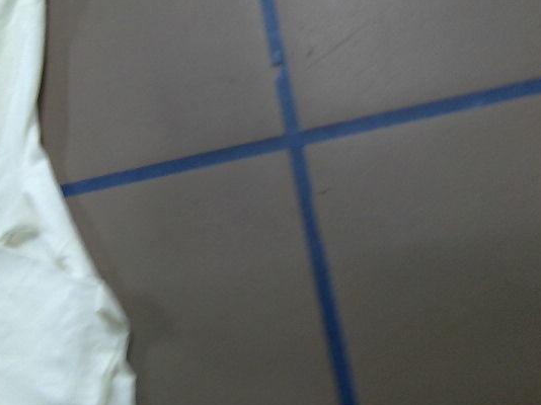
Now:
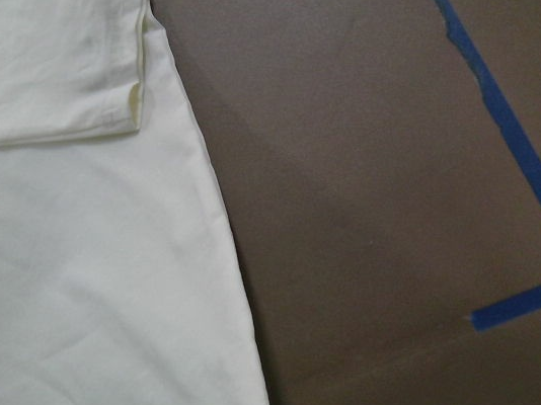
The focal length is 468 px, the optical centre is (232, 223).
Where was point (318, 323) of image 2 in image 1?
out of view
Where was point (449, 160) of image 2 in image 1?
out of view
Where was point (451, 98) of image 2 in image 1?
out of view
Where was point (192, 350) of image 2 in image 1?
out of view
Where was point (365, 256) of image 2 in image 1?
out of view
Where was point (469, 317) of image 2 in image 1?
out of view
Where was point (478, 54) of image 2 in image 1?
out of view
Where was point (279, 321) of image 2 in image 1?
out of view
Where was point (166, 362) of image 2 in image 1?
out of view
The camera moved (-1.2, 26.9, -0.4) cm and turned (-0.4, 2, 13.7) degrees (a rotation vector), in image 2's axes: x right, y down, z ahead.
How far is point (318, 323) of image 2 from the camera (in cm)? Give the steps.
In image 1: out of view, so can't triangulate
Depth by eye ≈ 25.1 cm
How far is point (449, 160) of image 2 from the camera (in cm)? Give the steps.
In image 1: out of view, so can't triangulate
Depth by eye ≈ 24.6 cm
